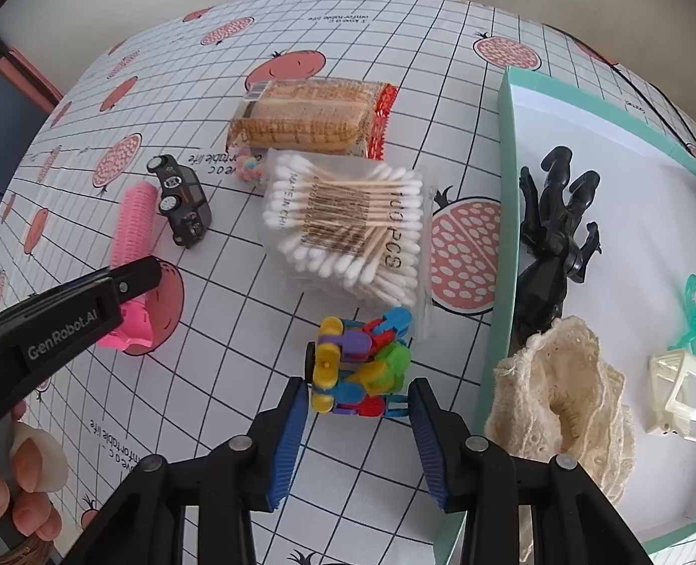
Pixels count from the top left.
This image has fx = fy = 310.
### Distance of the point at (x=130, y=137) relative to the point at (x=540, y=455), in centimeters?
42.5 cm

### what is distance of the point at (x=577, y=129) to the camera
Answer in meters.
0.174 m

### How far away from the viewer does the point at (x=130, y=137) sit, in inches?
10.1 in

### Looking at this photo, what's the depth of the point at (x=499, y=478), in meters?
0.058 m

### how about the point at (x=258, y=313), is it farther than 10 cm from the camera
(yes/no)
yes

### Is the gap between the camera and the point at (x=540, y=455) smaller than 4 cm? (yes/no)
no

